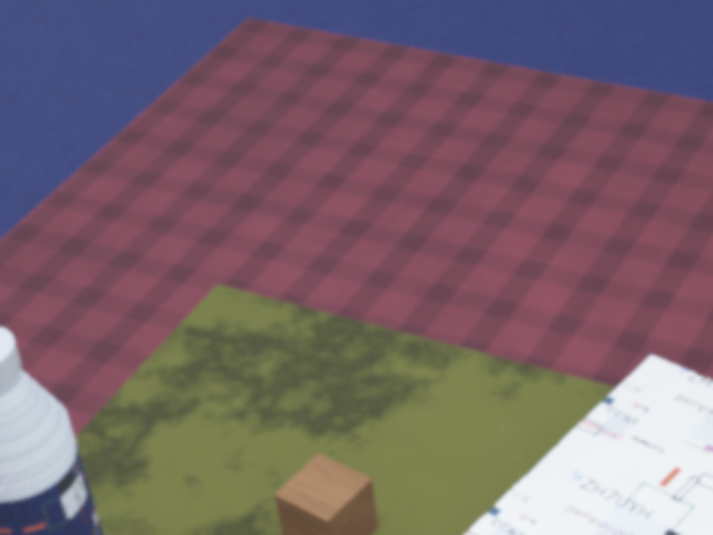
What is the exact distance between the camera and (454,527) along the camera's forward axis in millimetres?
848

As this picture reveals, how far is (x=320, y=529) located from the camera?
32.38 inches

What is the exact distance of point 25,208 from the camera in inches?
109.34

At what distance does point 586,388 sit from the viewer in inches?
36.23

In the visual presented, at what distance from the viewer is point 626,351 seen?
37.08 inches

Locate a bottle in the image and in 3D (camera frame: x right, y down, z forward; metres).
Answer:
[27,494], at (-0.148, 0.102, 0.757)
